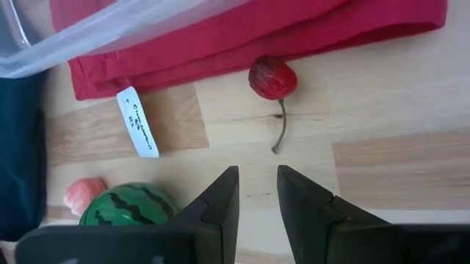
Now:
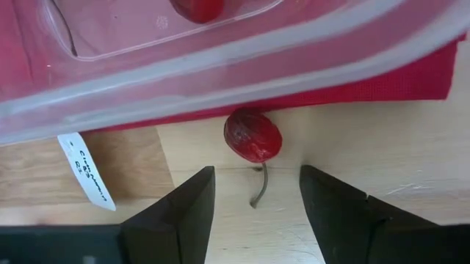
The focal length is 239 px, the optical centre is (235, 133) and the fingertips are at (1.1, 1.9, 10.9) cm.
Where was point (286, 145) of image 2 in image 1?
[303, 91]
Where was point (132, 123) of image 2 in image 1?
[174, 80]
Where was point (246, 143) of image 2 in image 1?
[266, 81]
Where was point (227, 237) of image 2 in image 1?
[251, 184]
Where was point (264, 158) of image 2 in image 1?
[282, 93]
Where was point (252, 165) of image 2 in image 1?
[273, 112]
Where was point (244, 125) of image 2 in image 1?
[263, 64]
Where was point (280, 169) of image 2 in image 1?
[300, 115]
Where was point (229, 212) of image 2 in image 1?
[253, 159]
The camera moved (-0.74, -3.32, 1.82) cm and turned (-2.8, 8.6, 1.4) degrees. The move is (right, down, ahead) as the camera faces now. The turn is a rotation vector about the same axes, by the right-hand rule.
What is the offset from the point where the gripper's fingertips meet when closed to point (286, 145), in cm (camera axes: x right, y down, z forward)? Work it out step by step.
In image 1: (303, 91)
Lens distortion: small
With the camera's turn undone = (303, 91) rotated by (2.8, -8.6, -1.4) degrees = (265, 79)
Parallax in y = 79 - 145 = -66 px
Pixels from centre = 79 - 133 = -54 px
Depth = (focal length · move down - pixels from centre · move ahead) / parallax = (239 · (-3.32) - (-54) · 1.82) / (-66) = (-793.48 - (-98.28)) / (-66) = -695.2 / (-66) = 10.5 cm
Right of the camera = (x - centre x) · depth / focal length = (286 - 235) · 10.5 / 239 = 2.2 cm
Down from the camera = (y - centre y) · depth / focal length = (145 - 133) · 10.5 / 239 = 0.5 cm
Offset = (right, down, depth) - fingertips = (2.2, 0.5, 10.5) - (1.1, 1.9, 10.9) = (1.1, -1.4, -0.4) cm
Between the fingers? maybe
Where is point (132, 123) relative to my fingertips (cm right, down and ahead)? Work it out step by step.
In image 1: (174, 80)
Lens distortion: small
With the camera's turn undone = (174, 80) rotated by (2.8, -8.6, -1.4) degrees = (131, 66)
Parallax in y = 66 - 123 = -57 px
Pixels from centre = 66 - 133 = -67 px
Depth = (focal length · move down - pixels from centre · move ahead) / parallax = (239 · (-3.32) - (-67) · 1.82) / (-57) = (-793.48 - (-121.94)) / (-57) = -671.54 / (-57) = 11.8 cm
Right of the camera = (x - centre x) · depth / focal length = (132 - 235) · 11.8 / 239 = -5.1 cm
Down from the camera = (y - centre y) · depth / focal length = (123 - 133) · 11.8 / 239 = -0.5 cm
Offset = (right, down, depth) - fingertips = (-5.1, -0.5, 11.8) - (1.1, 1.9, 10.9) = (-6.2, -2.4, 0.9) cm
Between the fingers? no
